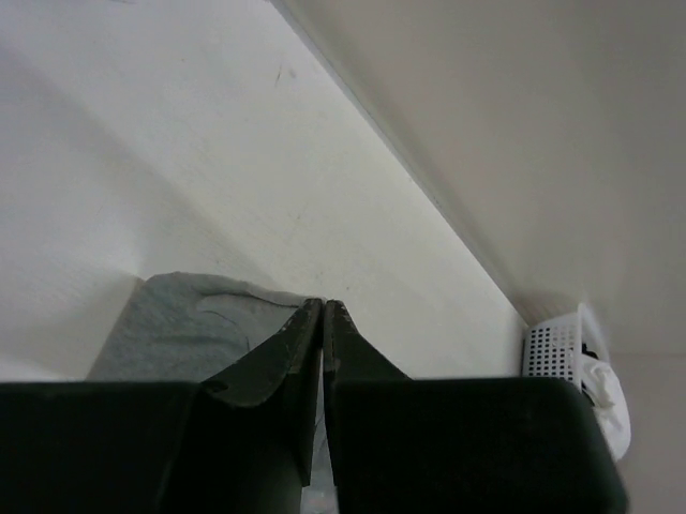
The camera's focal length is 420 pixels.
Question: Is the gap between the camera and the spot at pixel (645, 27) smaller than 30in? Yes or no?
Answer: yes

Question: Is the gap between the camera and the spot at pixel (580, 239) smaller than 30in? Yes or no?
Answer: yes

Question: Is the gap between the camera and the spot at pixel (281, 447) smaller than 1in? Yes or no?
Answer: no

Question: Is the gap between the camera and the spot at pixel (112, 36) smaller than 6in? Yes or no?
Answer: no

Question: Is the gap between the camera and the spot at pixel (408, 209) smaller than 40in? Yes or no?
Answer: yes

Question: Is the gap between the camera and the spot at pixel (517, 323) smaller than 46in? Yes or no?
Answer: yes

